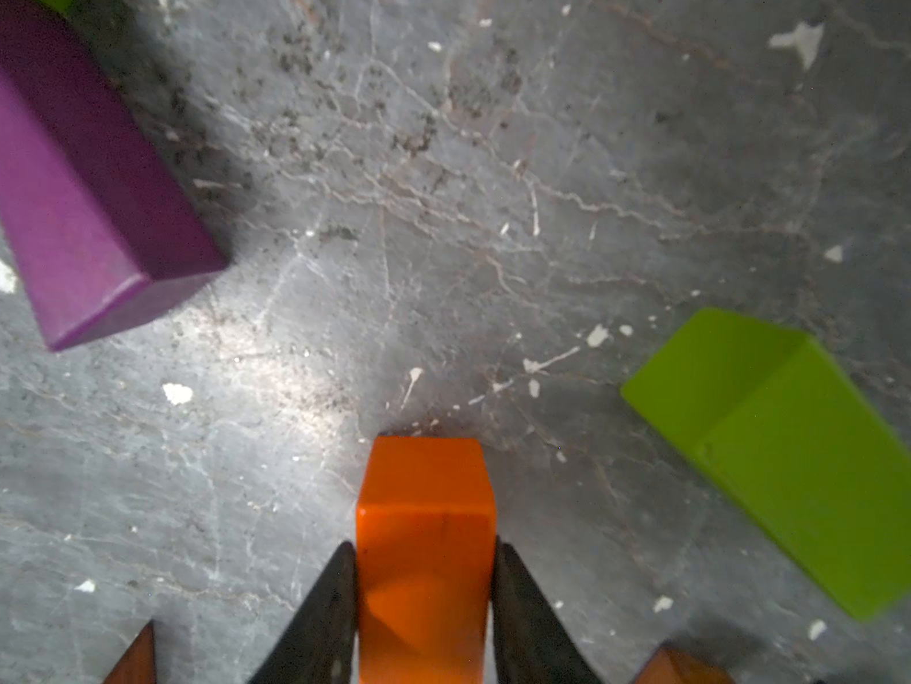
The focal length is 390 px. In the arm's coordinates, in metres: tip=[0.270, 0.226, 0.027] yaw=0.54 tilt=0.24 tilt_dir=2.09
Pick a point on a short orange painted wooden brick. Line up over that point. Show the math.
Short orange painted wooden brick: at (425, 495)
Going straight down, the gripper lands at: (434, 560)
Gap right in the image ≈ -0.002 m
Gap up in the image ≈ 0.022 m
Image right, in the arm's axes = (cos(yaw), sin(yaw)) = (cos(0.54), sin(0.54)) = (0.858, 0.514)
Image up, in the arm's axes = (-sin(yaw), cos(yaw)) = (-0.514, 0.858)
Move = gap right · image right + gap up · image up = -0.002 · (0.858, 0.514) + 0.022 · (-0.514, 0.858) = (-0.013, 0.018) m
New position = tip + move = (0.270, 0.226) + (-0.013, 0.018) = (0.257, 0.244) m
Distance to move = √((-0.013)² + 0.018²) = 0.022 m
Already lined up (within 0.02 m)? 0.022 ≥ 0.02, so no
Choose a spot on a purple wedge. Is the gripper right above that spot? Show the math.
Purple wedge: at (79, 173)
Going straight down, the gripper lands at: (434, 560)
Gap right in the image ≈ -0.062 m
Gap up in the image ≈ 0.081 m
Image right, in the arm's axes = (cos(yaw), sin(yaw)) = (cos(0.54), sin(0.54)) = (0.858, 0.514)
Image up, in the arm's axes = (-sin(yaw), cos(yaw)) = (-0.514, 0.858)
Move = gap right · image right + gap up · image up = -0.062 · (0.858, 0.514) + 0.081 · (-0.514, 0.858) = (-0.095, 0.038) m
New position = tip + move = (0.270, 0.226) + (-0.095, 0.038) = (0.175, 0.264) m
Distance to move = √((-0.095)² + 0.038²) = 0.102 m
Lined up (within 0.02 m)? 0.102 ≥ 0.02, so no
